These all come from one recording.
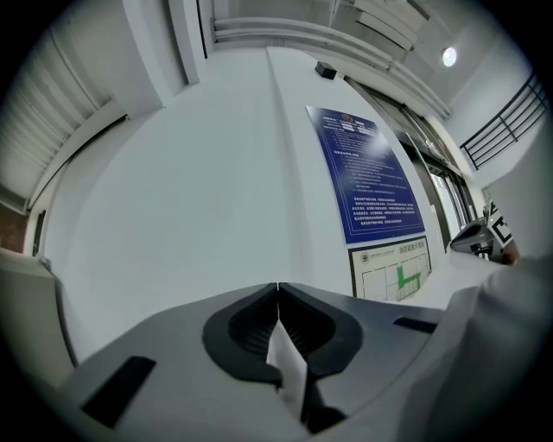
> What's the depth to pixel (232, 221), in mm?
About 227 mm.
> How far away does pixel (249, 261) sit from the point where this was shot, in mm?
About 209 mm.
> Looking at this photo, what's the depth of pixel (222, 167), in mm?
About 262 mm.
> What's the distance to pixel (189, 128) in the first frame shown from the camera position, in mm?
About 307 mm.
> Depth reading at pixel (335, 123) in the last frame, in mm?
About 336 mm.
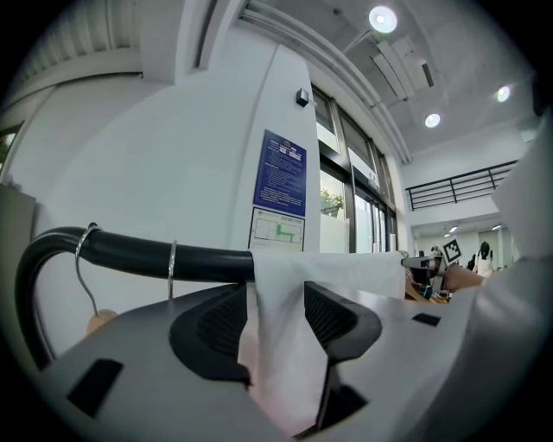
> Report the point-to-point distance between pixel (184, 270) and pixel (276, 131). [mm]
About 836 mm.
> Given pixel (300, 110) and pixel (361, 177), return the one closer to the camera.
Pixel (300, 110).
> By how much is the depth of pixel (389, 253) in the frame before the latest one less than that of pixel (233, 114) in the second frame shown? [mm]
346 mm.
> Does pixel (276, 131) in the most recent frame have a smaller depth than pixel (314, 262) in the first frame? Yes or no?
No.
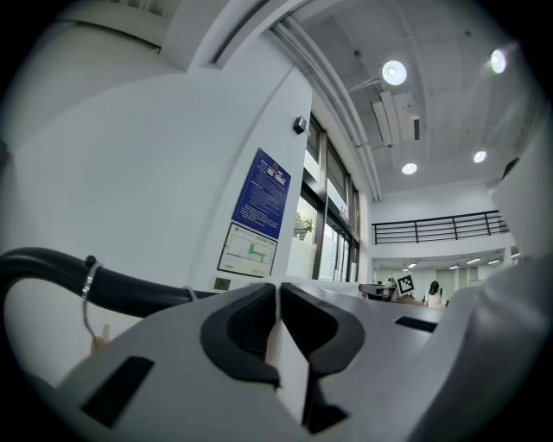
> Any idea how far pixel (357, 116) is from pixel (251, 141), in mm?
About 3157 mm.
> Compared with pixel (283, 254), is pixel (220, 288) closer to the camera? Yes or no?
Yes.
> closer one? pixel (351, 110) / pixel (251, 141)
Pixel (251, 141).
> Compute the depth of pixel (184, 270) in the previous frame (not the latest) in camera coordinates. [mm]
About 71 mm.
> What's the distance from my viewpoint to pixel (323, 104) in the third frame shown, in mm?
About 2125 mm.
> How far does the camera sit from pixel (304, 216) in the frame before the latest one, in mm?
About 702 mm.
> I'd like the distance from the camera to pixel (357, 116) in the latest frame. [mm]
About 2218 mm.
